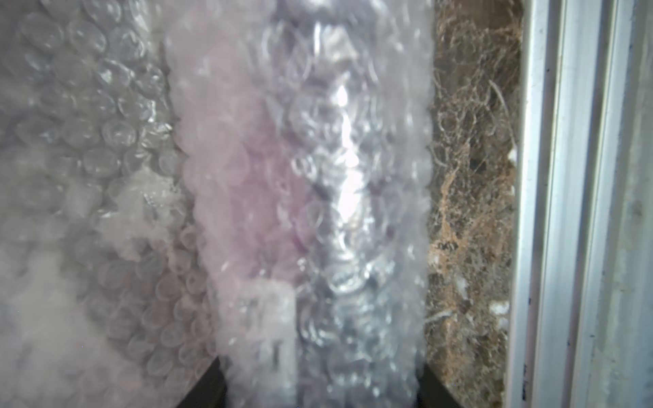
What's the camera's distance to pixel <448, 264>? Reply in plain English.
The photo places pixel <448, 264> at a depth of 4.5 inches.
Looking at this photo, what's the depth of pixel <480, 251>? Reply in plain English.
By my estimate, pixel <480, 251> is 4.6 inches from the camera.
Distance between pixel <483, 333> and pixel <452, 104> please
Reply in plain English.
The straight-line distance between pixel <483, 333> and pixel <452, 104> is 4.6 inches.
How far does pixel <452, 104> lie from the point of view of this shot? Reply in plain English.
Relative to the camera, pixel <452, 104> sits at a depth of 4.1 inches.
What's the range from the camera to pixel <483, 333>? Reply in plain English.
The depth at pixel <483, 333> is 5.0 inches.
